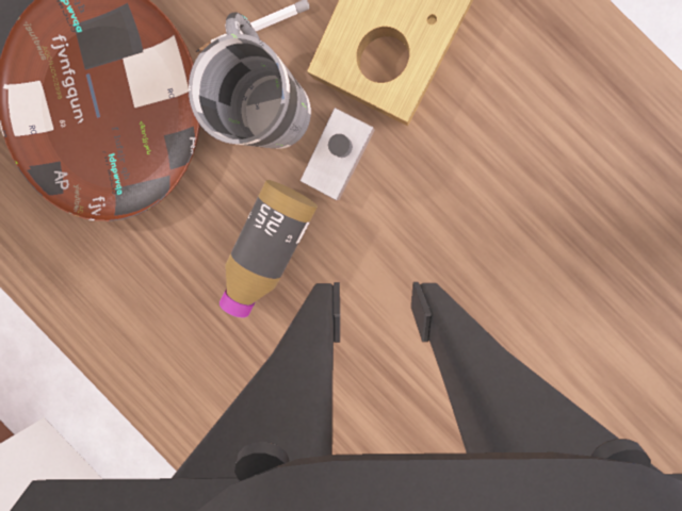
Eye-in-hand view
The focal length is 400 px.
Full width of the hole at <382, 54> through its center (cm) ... 4.3
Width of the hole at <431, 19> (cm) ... 0.8
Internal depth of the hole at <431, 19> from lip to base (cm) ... 0.6
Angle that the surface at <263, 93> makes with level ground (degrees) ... 0
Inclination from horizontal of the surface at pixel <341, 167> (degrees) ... 0
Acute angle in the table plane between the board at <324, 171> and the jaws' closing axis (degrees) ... 63
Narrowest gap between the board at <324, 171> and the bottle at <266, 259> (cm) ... 1.2
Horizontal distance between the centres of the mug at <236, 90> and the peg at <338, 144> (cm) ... 7.1
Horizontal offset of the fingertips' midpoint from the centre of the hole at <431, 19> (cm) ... 16.0
